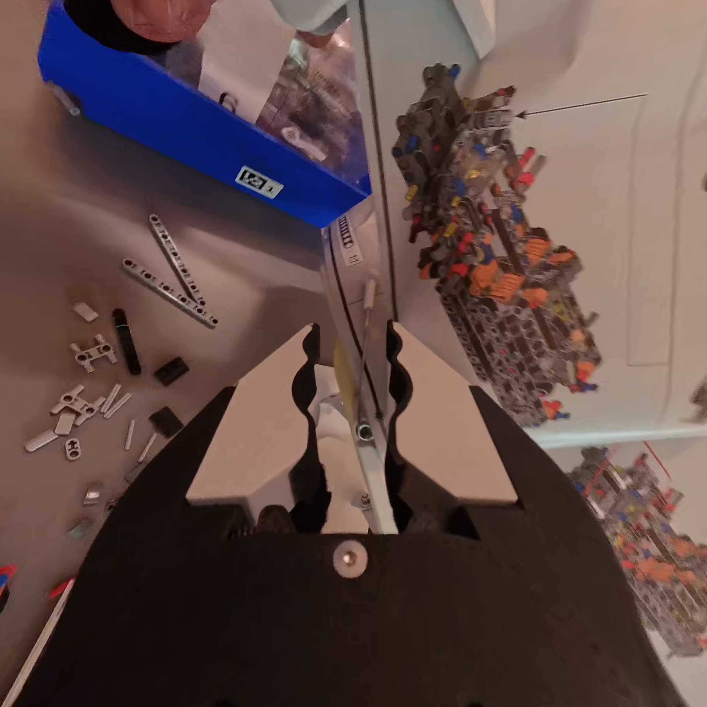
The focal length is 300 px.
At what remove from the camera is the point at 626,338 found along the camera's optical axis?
0.124 m

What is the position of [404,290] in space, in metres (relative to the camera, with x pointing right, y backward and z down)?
(0.026, -0.151, -0.032)

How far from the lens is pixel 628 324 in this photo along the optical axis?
0.122 meters

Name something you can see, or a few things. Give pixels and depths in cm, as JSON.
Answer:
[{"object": "black beam", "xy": [126, 340], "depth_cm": 24.3}, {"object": "printed page", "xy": [573, 267], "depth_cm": 12.1}, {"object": "blue bin", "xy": [172, 122], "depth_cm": 23.2}]

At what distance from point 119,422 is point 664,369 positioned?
34.7 centimetres

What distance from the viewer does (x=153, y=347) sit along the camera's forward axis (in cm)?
26.1

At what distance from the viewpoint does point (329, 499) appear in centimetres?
35.1

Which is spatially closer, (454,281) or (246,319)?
(454,281)

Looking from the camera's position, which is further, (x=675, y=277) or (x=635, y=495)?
(x=635, y=495)

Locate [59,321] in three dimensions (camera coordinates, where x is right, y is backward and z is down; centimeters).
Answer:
(-22.3, -22.5, -2.4)

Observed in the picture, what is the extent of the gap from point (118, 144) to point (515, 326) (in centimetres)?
34.4

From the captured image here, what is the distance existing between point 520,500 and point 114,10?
0.671 ft

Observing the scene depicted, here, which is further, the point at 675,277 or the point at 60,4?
the point at 60,4

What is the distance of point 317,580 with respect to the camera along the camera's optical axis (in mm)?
47

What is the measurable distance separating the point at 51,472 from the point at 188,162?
28.2 centimetres

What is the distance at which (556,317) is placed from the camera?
0.128 metres

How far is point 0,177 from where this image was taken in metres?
0.212

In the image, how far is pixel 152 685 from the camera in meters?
0.037
